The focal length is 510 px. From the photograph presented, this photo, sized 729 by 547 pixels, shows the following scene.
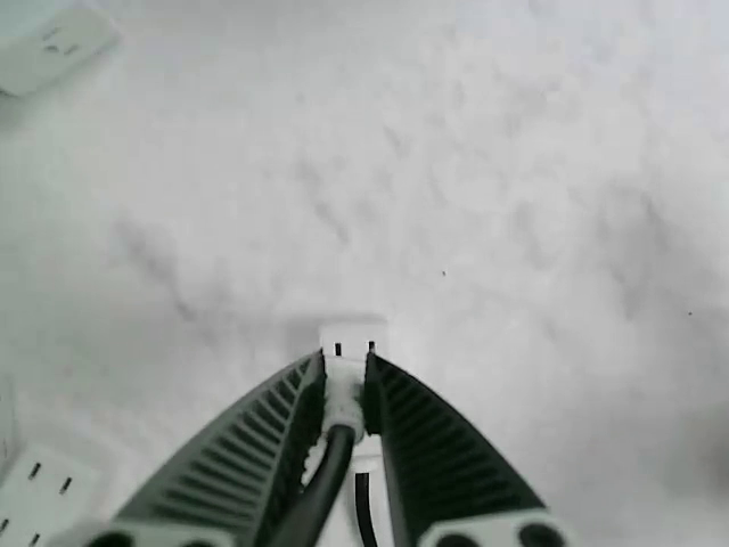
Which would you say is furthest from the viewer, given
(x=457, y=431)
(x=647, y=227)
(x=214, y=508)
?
(x=647, y=227)

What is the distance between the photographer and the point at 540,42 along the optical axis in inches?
8.12

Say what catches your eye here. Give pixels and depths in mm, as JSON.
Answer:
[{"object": "outlet socket", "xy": [51, 47], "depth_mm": 184}, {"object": "table", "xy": [513, 171], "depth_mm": 206}, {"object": "white two-prong plug", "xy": [350, 335], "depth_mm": 206}]

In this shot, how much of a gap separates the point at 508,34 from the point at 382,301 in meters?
0.118

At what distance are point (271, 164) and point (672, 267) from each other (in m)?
0.165

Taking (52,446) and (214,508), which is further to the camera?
(52,446)

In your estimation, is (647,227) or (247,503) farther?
(647,227)

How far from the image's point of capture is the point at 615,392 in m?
0.205

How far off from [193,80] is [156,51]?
19 millimetres

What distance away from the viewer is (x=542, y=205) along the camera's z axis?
0.675 ft

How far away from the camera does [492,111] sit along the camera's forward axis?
0.677 ft

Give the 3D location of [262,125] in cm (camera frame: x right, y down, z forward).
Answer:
(-4.1, -6.0, 20.7)

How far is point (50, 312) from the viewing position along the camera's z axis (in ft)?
0.680

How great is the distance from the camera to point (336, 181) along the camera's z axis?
0.207 m

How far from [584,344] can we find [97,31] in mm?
221

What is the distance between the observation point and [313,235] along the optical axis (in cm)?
20.6

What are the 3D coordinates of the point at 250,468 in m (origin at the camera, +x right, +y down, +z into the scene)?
(-0.020, 0.034, 0.090)

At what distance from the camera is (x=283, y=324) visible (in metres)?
0.206
